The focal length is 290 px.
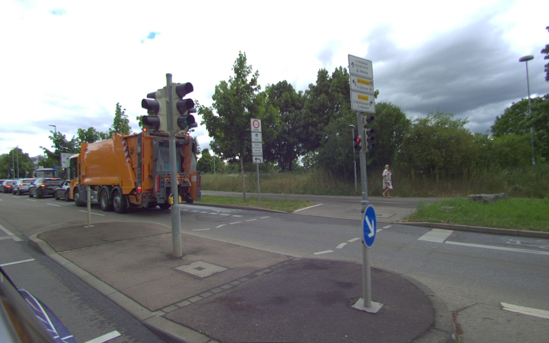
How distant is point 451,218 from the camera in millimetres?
7987

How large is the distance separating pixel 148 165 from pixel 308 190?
10.7 meters

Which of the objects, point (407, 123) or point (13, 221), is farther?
point (407, 123)

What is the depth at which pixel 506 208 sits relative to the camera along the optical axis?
833 cm

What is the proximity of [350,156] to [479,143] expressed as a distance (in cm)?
686

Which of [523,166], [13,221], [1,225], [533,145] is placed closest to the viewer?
[1,225]

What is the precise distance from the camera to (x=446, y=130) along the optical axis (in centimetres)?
1505

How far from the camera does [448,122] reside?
1572 centimetres

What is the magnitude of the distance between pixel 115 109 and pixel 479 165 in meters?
27.8

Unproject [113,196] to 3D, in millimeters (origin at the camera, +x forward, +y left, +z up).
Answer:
(12333, 6788, -1085)

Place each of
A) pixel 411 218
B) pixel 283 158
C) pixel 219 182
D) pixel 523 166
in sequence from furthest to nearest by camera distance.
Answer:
pixel 283 158 → pixel 219 182 → pixel 523 166 → pixel 411 218

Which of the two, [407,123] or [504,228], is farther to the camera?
[407,123]

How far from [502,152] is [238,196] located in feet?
51.1

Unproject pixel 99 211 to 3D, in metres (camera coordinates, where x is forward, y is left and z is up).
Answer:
(13.45, 8.05, -1.85)

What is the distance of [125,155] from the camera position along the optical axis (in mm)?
11599

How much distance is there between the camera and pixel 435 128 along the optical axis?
15402 mm

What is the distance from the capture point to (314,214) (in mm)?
10527

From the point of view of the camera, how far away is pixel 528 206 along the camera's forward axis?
8.31m

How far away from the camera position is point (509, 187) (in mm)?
13391

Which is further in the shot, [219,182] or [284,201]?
[219,182]

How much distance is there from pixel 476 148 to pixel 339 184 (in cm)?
728

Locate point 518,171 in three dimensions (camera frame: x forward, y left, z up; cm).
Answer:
(1410, -1228, -7)

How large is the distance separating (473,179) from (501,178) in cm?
114
